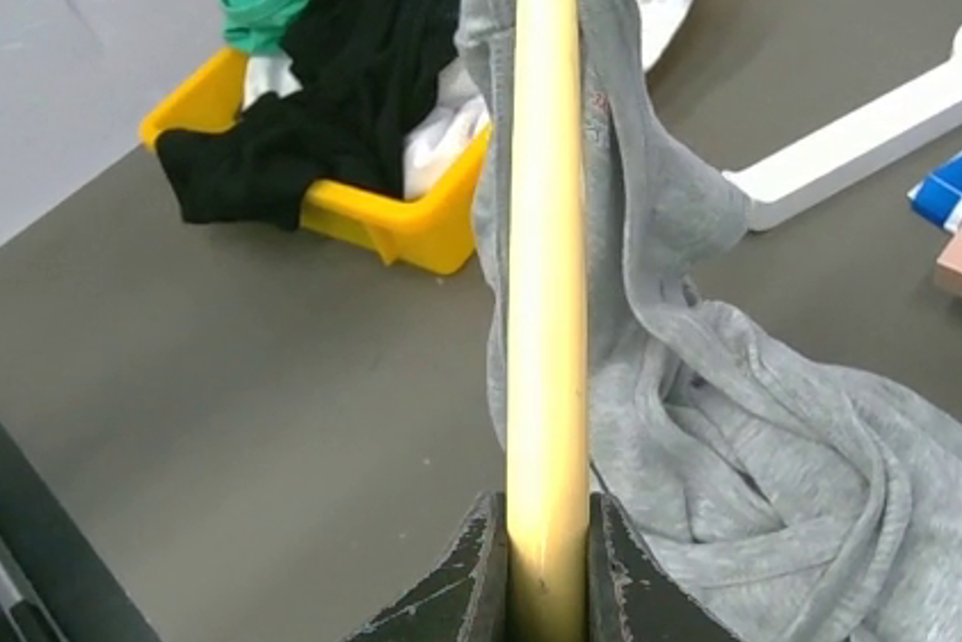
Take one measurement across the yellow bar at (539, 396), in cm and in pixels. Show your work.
Actual size ≈ 1.1 cm
Edges: (508, 396), (586, 396)
Size in pixels = 586 - 508 = 78 px
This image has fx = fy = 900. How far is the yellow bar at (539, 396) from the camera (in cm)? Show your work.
Distance = focal length × actual size / size in pixels = 900 × 1.1 / 78 = 12.7 cm
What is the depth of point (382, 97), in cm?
50.9
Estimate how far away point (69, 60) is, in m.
0.673
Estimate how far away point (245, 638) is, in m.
0.406
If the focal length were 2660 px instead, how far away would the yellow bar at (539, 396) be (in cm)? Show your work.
Distance = focal length × actual size / size in pixels = 2660 × 1.1 / 78 = 37.5 cm
